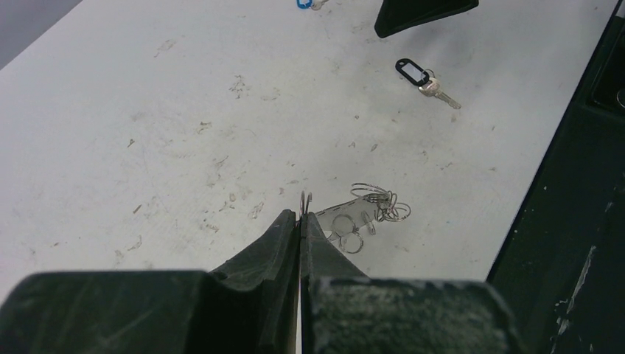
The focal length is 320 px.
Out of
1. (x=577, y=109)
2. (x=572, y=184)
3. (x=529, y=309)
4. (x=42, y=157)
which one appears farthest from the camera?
(x=42, y=157)

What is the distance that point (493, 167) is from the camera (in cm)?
33.2

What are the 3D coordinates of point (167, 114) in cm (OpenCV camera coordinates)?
(-18.4, -8.5, 40.8)

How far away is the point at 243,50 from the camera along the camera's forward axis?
1.429 feet

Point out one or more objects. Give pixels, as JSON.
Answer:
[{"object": "keyring", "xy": [345, 219]}]

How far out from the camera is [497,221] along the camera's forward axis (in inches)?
12.25

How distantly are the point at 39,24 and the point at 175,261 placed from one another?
1.573 ft

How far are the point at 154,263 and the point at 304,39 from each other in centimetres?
33.3

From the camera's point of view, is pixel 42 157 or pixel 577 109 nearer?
pixel 577 109

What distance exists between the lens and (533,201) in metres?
0.314

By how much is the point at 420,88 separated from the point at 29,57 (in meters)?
0.572

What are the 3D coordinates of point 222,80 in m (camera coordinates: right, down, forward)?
(-0.116, -0.133, 0.420)

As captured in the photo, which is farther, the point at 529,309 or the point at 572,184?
the point at 572,184

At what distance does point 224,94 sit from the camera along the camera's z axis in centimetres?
41.0

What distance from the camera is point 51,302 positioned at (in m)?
0.031

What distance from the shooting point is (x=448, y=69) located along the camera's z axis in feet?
1.265

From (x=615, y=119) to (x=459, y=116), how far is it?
157 millimetres

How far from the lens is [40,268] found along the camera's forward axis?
0.346 m
